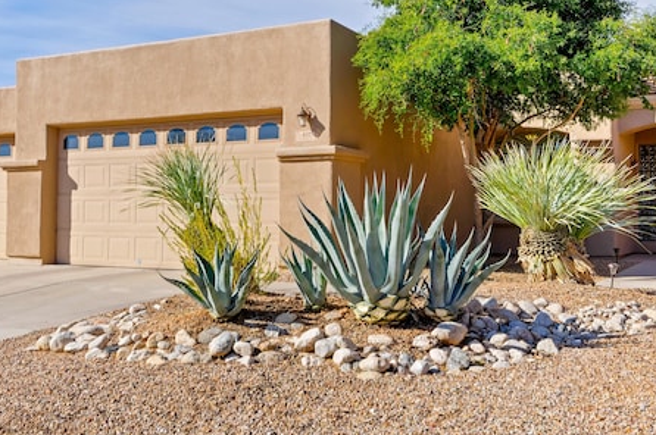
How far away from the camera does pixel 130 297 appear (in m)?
10.3

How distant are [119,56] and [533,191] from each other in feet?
28.6

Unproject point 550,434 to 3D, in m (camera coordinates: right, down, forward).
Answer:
(1.32, 1.28, 4.40)

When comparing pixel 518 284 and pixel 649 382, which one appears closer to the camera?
pixel 649 382

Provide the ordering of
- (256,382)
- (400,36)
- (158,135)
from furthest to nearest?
(158,135) → (400,36) → (256,382)

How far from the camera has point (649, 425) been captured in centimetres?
445

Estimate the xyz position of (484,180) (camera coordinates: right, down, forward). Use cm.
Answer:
(222, -53, 1040)

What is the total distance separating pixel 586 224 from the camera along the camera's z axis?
396 inches

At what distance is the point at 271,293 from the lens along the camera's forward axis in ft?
29.3

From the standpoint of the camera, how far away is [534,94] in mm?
12964

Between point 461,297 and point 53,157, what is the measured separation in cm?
1109

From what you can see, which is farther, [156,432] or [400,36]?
[400,36]

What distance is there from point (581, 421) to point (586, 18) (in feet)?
31.1

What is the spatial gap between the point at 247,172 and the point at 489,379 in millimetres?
8289

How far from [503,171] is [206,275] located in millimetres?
4815

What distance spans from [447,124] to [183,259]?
659cm

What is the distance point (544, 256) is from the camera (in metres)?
9.92

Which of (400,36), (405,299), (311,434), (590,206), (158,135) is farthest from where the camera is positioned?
(158,135)

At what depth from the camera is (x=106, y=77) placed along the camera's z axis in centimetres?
1453

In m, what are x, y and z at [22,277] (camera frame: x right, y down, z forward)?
(-5.27, 1.02, 12.96)

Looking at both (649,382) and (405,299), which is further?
(405,299)

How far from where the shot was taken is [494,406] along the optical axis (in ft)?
16.3

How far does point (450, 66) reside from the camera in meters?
11.3
